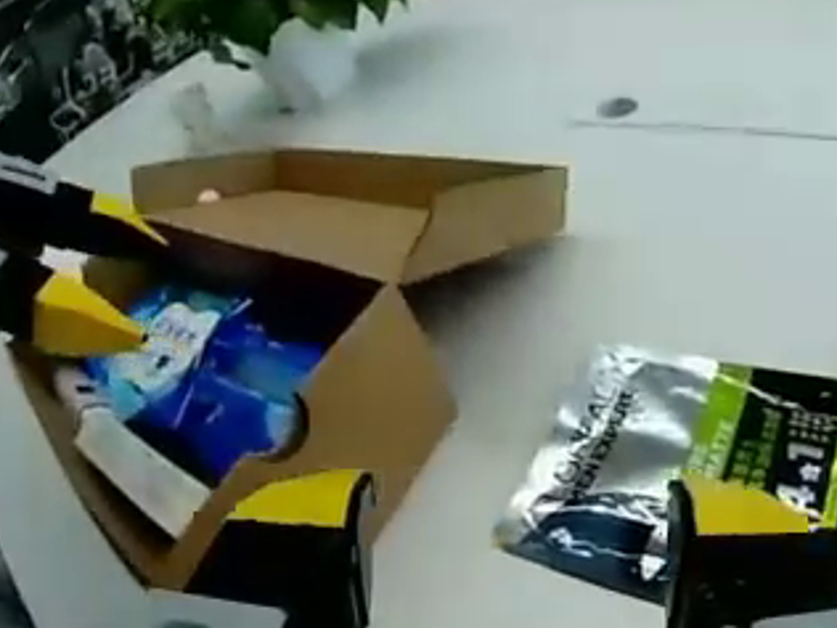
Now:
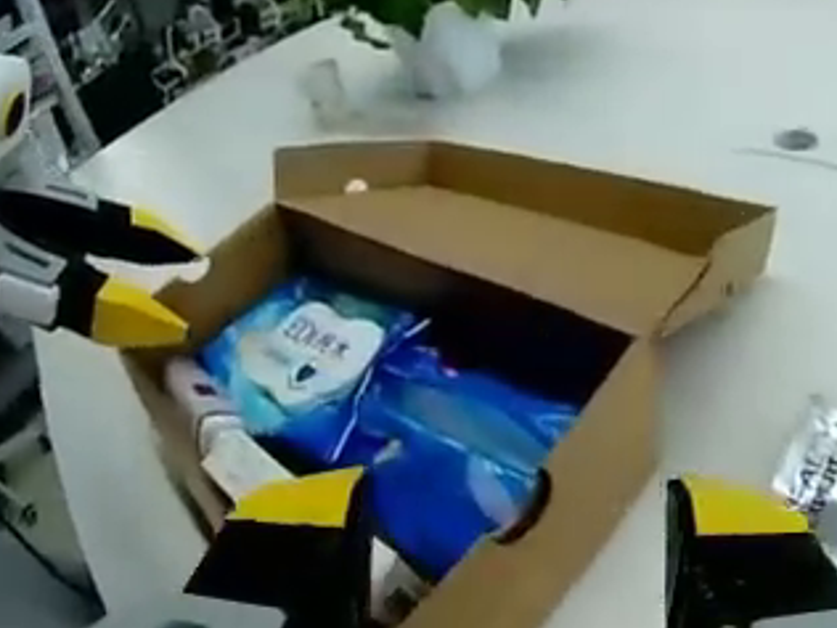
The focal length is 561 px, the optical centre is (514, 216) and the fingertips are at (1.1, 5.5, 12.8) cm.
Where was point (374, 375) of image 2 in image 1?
[207, 351]
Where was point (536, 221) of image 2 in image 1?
[346, 206]
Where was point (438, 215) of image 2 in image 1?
[267, 211]
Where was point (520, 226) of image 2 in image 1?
[331, 211]
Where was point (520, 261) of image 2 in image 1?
[325, 239]
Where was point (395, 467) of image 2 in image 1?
[219, 424]
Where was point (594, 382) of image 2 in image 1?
[346, 325]
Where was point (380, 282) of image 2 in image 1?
[220, 275]
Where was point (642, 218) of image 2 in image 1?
[420, 189]
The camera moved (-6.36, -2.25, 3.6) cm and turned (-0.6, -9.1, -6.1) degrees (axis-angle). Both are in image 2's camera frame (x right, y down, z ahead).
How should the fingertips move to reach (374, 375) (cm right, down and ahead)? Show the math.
Match in image 1: (207, 351)
Lens distortion: too large to triangulate
Depth ≈ 26.2 cm
Right of the camera ≈ -6.9 cm
Down from the camera ≈ 7.8 cm
From the fingertips = (right, down, depth) - fingertips = (-6.9, 7.8, 26.2) - (1.1, 5.5, 12.8) = (-8.0, 2.3, 13.4) cm
Between the fingers? no
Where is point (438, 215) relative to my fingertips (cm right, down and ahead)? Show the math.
Match in image 1: (267, 211)
Lens distortion: too large to triangulate
Depth ≈ 37.6 cm
Right of the camera = (x - centre x) · depth / focal length = (438 - 514) · 37.6 / 561 = -5.1 cm
Down from the camera = (y - centre y) · depth / focal length = (215 - 216) · 37.6 / 561 = -0.1 cm
From the fingertips = (right, down, depth) - fingertips = (-5.1, -0.1, 37.6) - (1.1, 5.5, 12.8) = (-6.2, -5.6, 24.8) cm
Between the fingers? no
